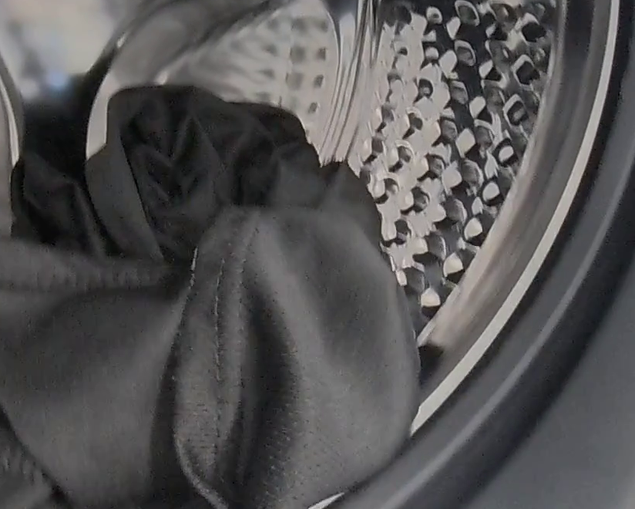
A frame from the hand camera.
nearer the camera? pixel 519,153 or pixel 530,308 Pixel 530,308.
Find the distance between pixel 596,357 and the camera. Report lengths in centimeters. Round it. 11 cm.
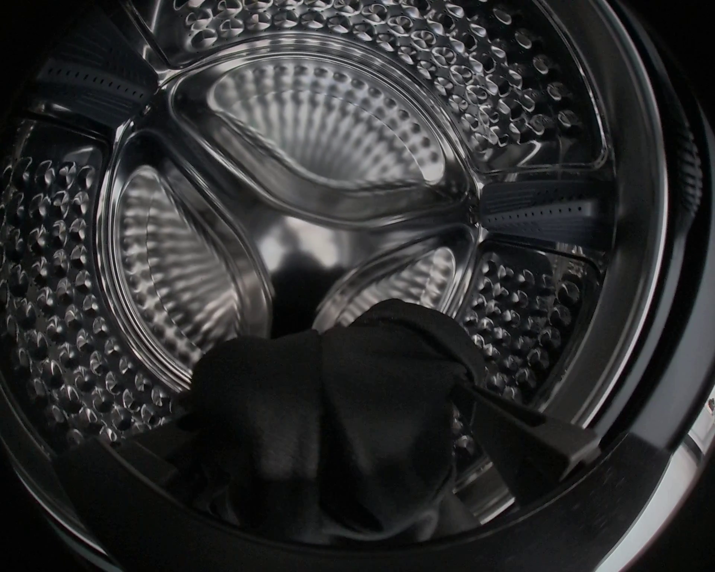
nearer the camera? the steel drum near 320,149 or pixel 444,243 The steel drum near 320,149.
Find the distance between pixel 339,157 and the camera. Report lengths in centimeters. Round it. 17 cm.
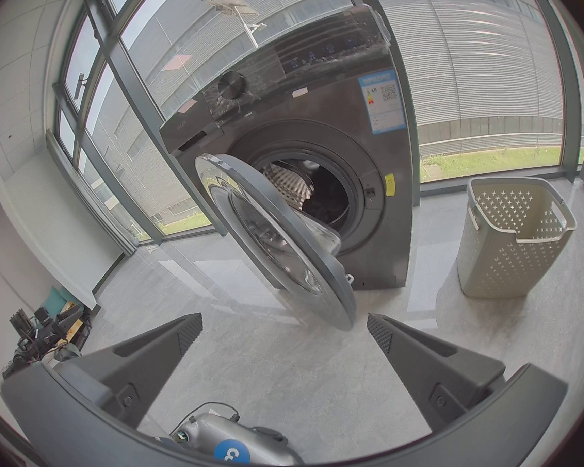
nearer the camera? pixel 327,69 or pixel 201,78 Pixel 327,69.
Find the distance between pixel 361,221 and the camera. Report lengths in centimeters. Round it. 46 cm.
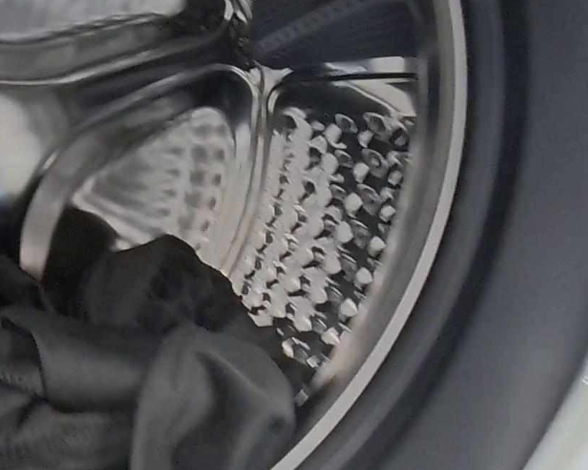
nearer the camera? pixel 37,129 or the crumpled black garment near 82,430 The crumpled black garment near 82,430.
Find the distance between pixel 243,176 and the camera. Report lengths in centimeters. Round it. 38 cm.
